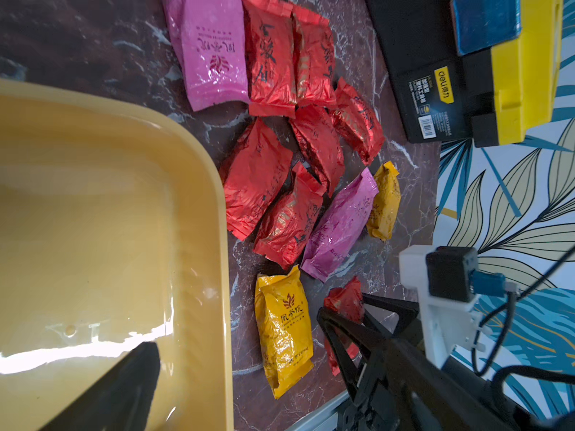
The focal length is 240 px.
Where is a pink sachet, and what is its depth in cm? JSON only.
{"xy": [336, 233], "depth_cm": 28.8}
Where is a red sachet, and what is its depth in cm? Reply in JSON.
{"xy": [254, 170], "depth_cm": 21.6}
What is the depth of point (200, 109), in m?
0.207
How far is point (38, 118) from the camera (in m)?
0.115
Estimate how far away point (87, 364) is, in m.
0.162
